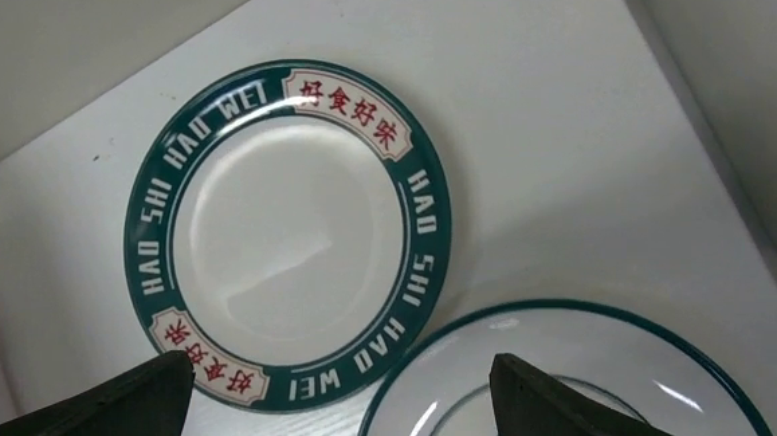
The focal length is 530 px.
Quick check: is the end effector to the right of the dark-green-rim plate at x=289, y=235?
Yes

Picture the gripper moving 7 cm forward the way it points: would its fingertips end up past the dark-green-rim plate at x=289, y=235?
No

